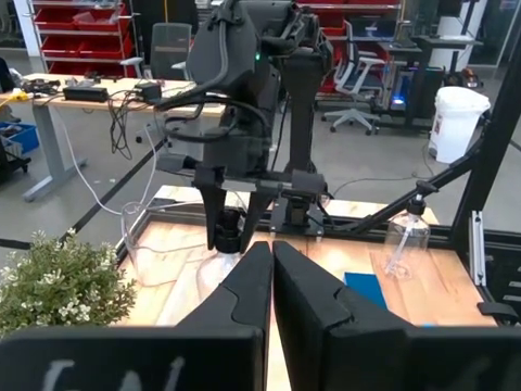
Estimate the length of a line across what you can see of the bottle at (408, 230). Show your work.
Real size ≈ 20.0 cm
Edges: (398, 277), (420, 181)
Size in pixels = sqrt((420 - 398)^2 + (277 - 181)^2) = 98 px
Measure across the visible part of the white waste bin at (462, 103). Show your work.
Real size ≈ 34.0 cm
Edges: (435, 114), (471, 134)
Size in pixels = sqrt((471 - 435)^2 + (134 - 114)^2) = 41 px
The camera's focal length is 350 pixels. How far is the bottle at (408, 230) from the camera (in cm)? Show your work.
Distance from the camera = focal length * real size / size in pixels = 350 * 20.0 / 98 = 71.4 cm
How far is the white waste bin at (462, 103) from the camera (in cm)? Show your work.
Distance from the camera = focal length * real size / size in pixels = 350 * 34.0 / 41 = 290.2 cm
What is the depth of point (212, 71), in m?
0.30
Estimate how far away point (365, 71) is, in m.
3.68
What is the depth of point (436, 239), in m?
0.80
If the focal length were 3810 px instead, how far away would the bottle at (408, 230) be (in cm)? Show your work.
Distance from the camera = focal length * real size / size in pixels = 3810 * 20.0 / 98 = 777.6 cm
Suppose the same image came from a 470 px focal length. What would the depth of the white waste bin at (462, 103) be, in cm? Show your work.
Distance from the camera = focal length * real size / size in pixels = 470 * 34.0 / 41 = 389.8 cm
